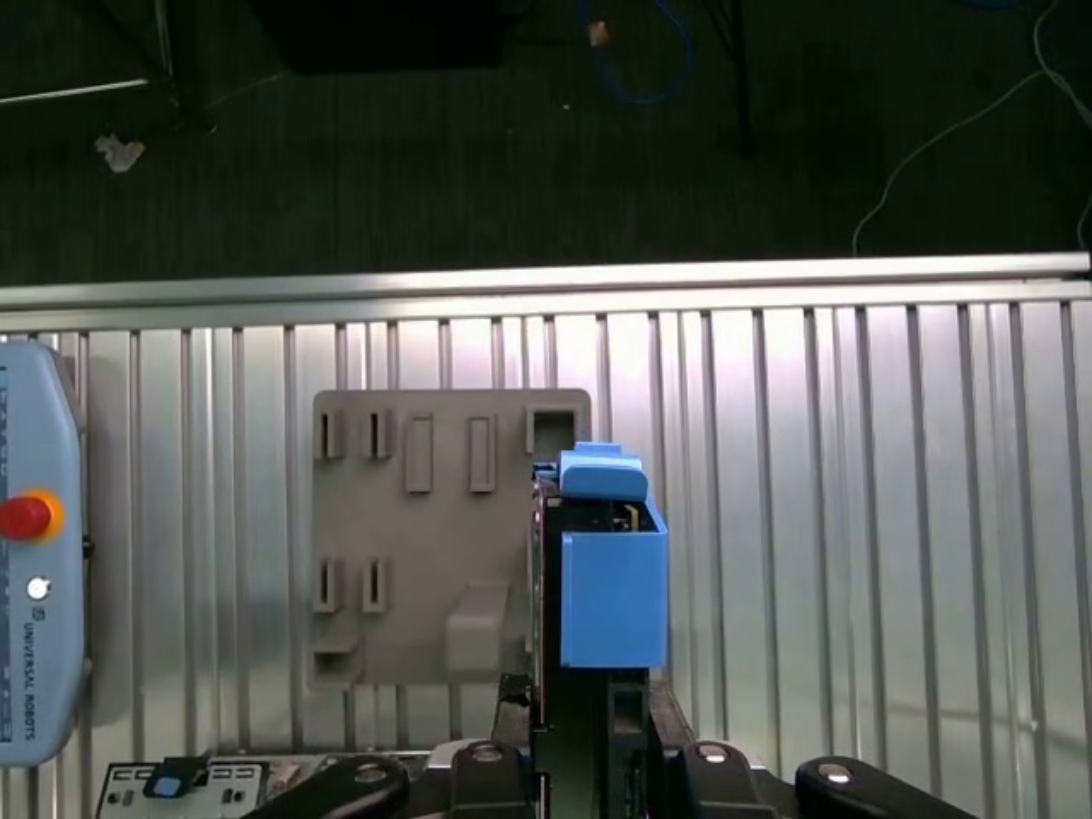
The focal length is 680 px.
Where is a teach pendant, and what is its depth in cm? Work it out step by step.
Pixel: (33, 563)
Edge pixels: (43, 345), (43, 761)
Apparent size = 761 - 345 = 416 px
Real size ≈ 28.8 cm
Distance = focal length * real size / apparent size = 680 * 28.8 / 416 = 47.1 cm
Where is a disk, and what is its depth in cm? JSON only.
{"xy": [606, 577], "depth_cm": 11.9}
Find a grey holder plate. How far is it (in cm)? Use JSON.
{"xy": [427, 531], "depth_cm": 49.6}
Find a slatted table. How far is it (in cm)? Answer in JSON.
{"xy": [853, 512], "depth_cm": 50.9}
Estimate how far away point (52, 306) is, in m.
0.514
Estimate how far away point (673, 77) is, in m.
1.333
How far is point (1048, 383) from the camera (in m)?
0.514
